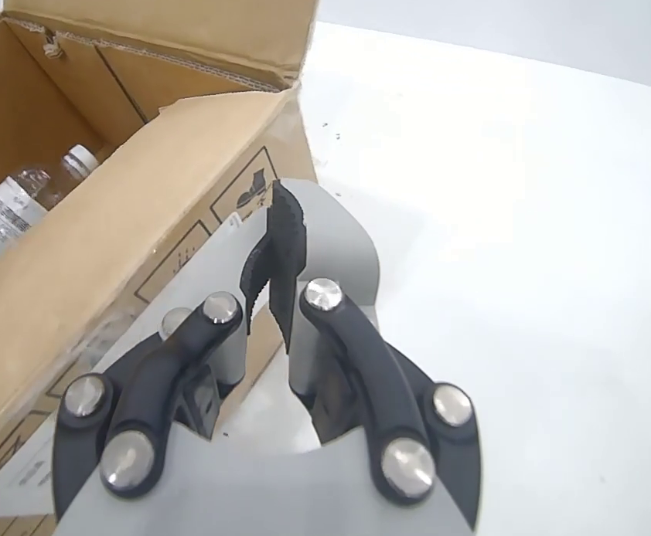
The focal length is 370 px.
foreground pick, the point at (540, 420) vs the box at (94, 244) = box at (94, 244)
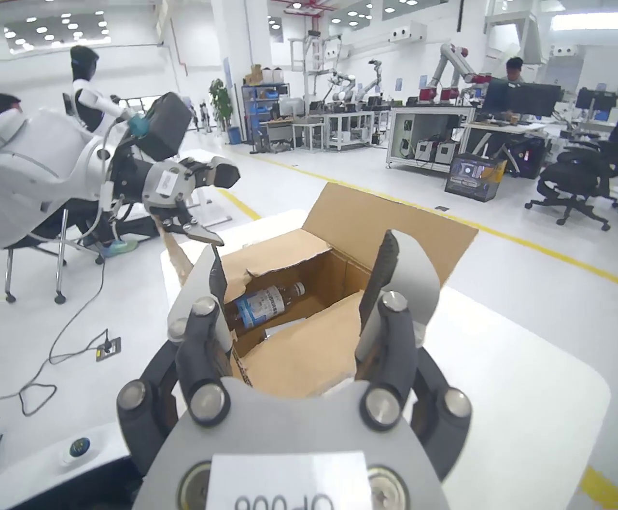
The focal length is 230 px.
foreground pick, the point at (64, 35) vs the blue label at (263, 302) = blue label at (263, 302)
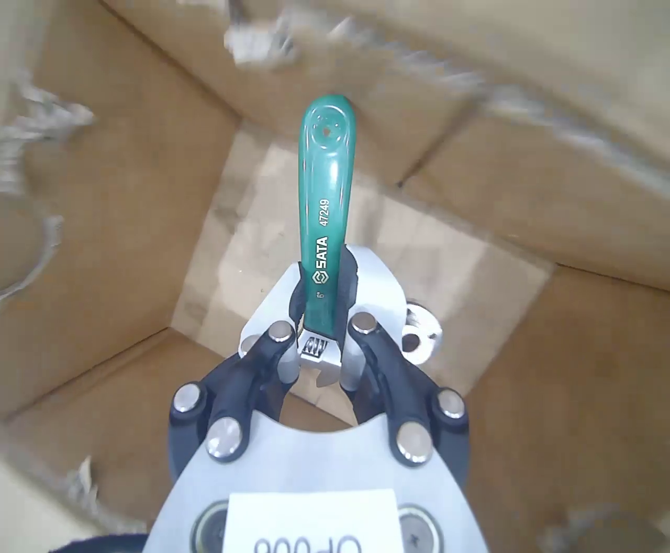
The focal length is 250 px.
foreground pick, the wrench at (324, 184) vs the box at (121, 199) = wrench
